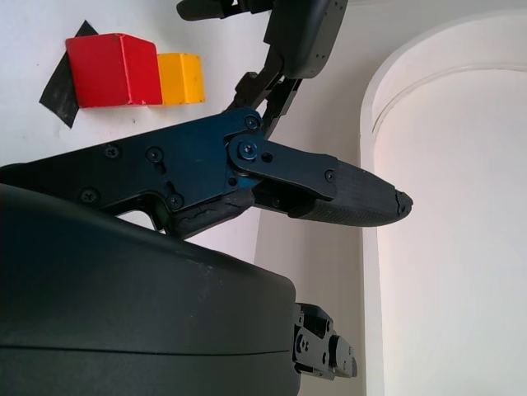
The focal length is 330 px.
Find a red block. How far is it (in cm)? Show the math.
Location: (114, 65)
Opposite edges: (72, 75), (157, 66)
Span in pixels = √((157 - 72)² + (75 - 66)²) = 85 px
Actual span ≈ 6.4 cm
Distance = focal length · actual span / span in pixels = 330 · 6.4 / 85 = 24.8 cm
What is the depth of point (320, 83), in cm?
82.4
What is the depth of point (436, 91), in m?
0.727
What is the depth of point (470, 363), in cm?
52.5
